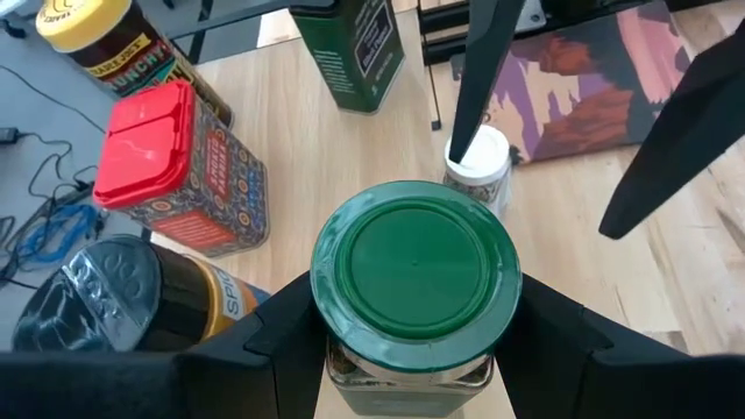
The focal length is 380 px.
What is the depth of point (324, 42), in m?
0.204
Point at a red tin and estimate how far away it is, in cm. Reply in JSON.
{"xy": [175, 169], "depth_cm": 16.4}
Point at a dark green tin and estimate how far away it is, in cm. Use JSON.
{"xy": [348, 47], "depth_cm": 20.6}
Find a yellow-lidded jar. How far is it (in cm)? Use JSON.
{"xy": [100, 42], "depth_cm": 19.3}
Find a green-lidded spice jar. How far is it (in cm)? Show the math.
Position in the image: (416, 270)
Endpoints: (313, 298), (518, 298)
Span in pixels = 518 - 313 = 205 px
Real span ≈ 4.1 cm
Distance from the camera = focal length × real span / span in pixels = 380 × 4.1 / 205 = 7.6 cm
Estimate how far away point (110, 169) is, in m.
0.171
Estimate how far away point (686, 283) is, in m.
0.292
